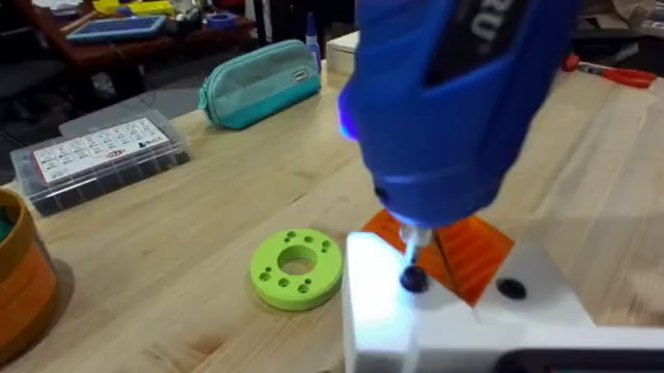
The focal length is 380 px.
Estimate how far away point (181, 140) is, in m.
0.528
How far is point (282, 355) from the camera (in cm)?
30.7
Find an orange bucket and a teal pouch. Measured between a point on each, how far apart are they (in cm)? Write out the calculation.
Orange bucket: pixel (21, 285), depth ≈ 29.1 cm
Teal pouch: pixel (259, 80), depth ≈ 62.6 cm
Gap in the image plane ≈ 28.4 cm
Depth gap = 62.6 − 29.1 = 33.5 cm
Straight-line distance = √(gap in the image plane² + depth gap²) = √(28.4² + 33.5²) = 43.9 cm
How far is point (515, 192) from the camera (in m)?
0.472
